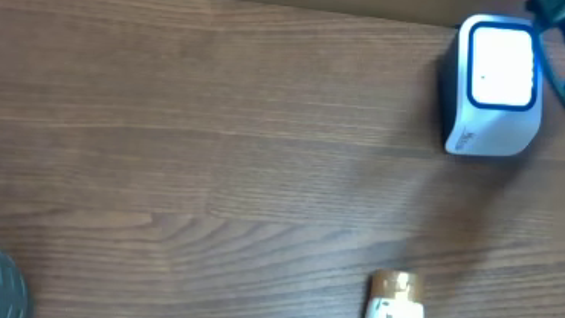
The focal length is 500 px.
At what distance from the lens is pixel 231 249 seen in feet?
1.555

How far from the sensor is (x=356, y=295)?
0.458 metres

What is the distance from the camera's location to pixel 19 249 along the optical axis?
1.550 ft

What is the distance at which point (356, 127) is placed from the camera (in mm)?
527

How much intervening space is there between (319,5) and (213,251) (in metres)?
0.305

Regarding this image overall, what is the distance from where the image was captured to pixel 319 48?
0.565 meters

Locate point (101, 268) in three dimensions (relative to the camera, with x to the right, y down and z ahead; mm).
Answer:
(-160, 99, 467)

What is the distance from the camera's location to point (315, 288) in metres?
0.460

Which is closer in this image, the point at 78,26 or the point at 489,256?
the point at 489,256

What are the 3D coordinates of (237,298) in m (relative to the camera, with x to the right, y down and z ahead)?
(-0.040, 0.128, 0.456)

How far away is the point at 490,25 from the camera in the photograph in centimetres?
47.2

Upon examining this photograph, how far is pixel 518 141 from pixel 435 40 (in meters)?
0.163

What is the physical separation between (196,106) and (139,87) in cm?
6.0

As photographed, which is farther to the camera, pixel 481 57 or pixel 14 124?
pixel 14 124

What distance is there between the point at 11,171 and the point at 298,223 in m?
0.269

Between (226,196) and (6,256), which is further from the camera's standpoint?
(226,196)

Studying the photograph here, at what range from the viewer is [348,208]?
0.492m

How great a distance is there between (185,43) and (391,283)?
33.3 centimetres

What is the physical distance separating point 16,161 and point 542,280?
525 millimetres

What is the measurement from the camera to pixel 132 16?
57.4cm

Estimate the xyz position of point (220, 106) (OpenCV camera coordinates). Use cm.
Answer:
(-6.1, -5.3, 53.4)

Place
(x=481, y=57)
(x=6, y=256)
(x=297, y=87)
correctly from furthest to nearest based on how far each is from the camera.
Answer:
(x=297, y=87) → (x=481, y=57) → (x=6, y=256)

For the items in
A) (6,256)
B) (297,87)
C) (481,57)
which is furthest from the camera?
(297,87)
